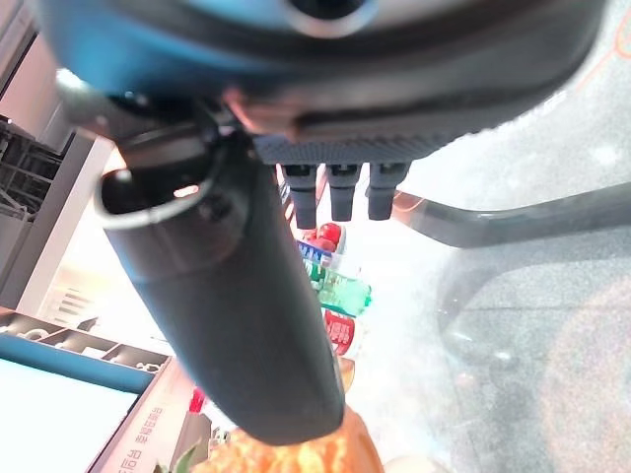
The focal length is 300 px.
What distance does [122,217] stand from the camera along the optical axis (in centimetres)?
5.2

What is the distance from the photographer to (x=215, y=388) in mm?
82

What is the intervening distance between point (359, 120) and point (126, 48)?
3.6 centimetres

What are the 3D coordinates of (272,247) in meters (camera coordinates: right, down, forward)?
(-0.009, 0.000, 0.062)

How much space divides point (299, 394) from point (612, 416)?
0.489 ft

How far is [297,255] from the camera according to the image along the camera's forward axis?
0.245ft

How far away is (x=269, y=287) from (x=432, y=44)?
0.051 m

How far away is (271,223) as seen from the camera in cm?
6.6

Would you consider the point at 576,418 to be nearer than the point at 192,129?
No

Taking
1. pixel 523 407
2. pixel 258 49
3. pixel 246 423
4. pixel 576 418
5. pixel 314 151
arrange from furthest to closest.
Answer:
pixel 523 407 > pixel 576 418 > pixel 246 423 > pixel 314 151 > pixel 258 49

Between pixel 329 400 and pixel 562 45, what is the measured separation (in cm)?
11.0

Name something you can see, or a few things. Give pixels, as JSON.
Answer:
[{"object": "pineapple", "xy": [295, 455]}]

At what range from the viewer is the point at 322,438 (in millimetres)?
119

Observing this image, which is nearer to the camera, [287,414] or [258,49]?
[258,49]

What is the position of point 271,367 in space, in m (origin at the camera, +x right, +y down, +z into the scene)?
(-0.012, 0.034, 0.083)

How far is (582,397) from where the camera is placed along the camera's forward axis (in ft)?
0.643

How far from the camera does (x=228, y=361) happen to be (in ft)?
0.244

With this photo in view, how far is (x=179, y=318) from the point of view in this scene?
2.27 inches
